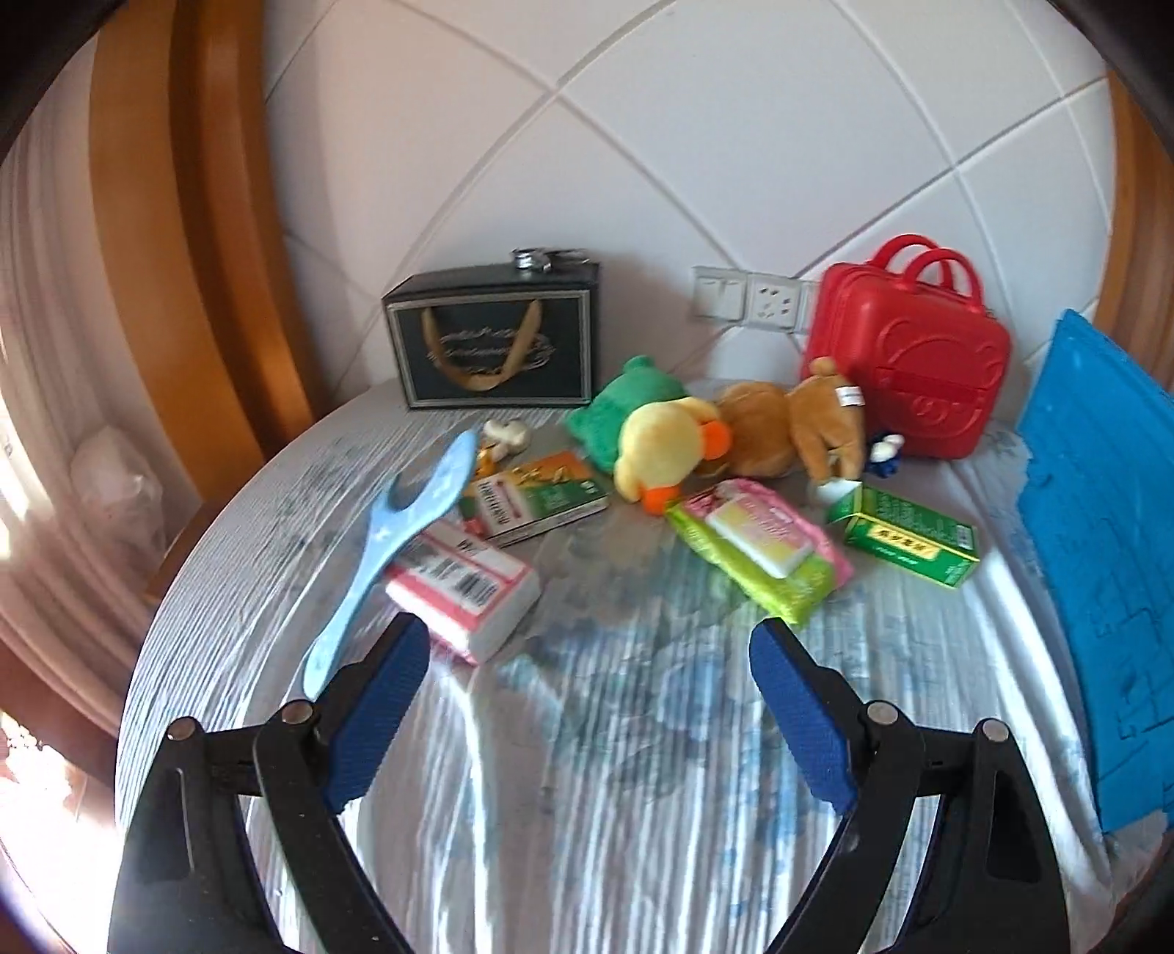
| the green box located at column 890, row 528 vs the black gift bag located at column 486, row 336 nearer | green box |
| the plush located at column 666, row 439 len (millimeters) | 125 |
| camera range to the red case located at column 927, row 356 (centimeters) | 39.9 |
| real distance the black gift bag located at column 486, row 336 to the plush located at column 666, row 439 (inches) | 11.3 |
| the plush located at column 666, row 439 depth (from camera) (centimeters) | 37.7 |
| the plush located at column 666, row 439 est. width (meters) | 0.076 |
